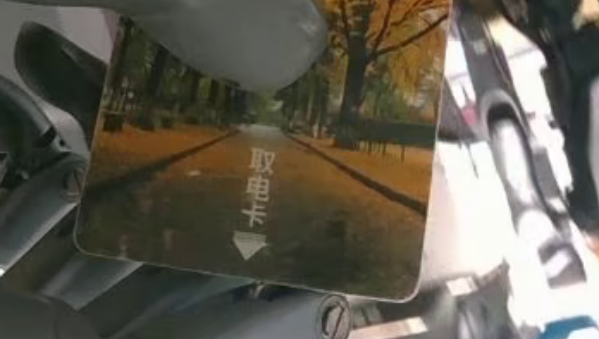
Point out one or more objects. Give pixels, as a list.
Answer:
- room key card [351,128]

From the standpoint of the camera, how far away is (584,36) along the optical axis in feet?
5.88

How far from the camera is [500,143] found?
6.097 ft

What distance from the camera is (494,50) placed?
1.92 m

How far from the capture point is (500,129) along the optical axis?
185.6 cm
